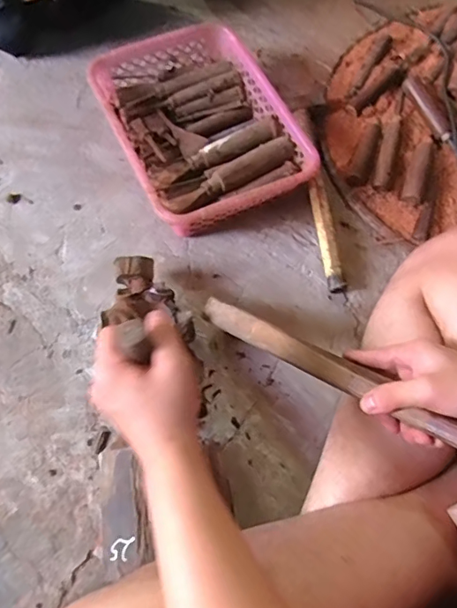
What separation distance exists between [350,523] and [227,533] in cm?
15.9

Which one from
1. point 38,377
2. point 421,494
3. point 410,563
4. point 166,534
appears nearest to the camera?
point 166,534

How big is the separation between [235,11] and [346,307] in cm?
55.1

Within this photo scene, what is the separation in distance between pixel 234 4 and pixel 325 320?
57.3 centimetres

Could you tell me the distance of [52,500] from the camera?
564 mm

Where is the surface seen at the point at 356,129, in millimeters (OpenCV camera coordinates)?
(190, -257, 724)

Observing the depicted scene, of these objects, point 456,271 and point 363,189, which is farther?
point 363,189

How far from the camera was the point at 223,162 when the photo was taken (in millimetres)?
671

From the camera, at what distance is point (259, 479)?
570 millimetres

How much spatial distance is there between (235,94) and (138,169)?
8.27 inches

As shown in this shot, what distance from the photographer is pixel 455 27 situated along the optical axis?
0.759 metres

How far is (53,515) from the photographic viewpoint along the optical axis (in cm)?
55.9

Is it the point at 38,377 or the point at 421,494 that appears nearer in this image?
the point at 421,494

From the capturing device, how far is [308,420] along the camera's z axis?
59.0 centimetres

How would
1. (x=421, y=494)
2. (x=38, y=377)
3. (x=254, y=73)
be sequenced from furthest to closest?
(x=254, y=73) → (x=38, y=377) → (x=421, y=494)

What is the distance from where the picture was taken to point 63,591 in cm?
53.3

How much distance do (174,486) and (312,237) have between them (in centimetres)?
43.8

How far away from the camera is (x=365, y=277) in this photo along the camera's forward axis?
0.667 m

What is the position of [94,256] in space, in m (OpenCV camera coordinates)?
(-0.180, -0.064, 0.661)

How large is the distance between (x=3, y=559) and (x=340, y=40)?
2.850 ft

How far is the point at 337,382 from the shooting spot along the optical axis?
1.481 ft

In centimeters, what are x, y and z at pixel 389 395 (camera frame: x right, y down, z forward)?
(13.1, 7.4, 40.0)

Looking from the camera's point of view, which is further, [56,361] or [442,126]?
[442,126]
